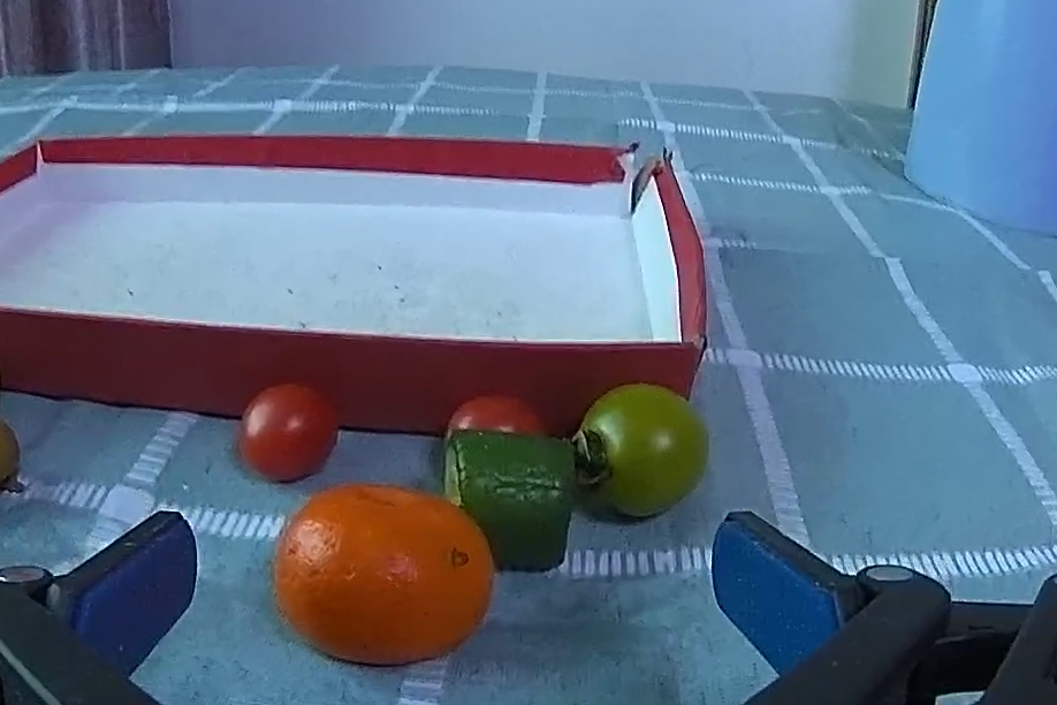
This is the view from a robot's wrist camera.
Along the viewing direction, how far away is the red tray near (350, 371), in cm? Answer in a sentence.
Along the camera's viewing axis, the red tray near (350, 371) is 23 cm out.
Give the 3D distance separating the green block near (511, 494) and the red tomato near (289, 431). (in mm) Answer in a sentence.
Measured in 3D, the distance from the green block near (511, 494) to the red tomato near (289, 431) is 67 mm.
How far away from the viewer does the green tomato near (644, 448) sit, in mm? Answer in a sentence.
The z-distance from the camera to the green tomato near (644, 448) is 202 mm.
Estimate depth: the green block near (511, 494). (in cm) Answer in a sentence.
Looking through the camera, the green block near (511, 494) is about 18 cm away.
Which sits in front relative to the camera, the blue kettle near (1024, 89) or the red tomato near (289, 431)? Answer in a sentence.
Checking the blue kettle near (1024, 89) against the red tomato near (289, 431), the one with less depth is the red tomato.
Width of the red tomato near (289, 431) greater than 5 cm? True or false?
false
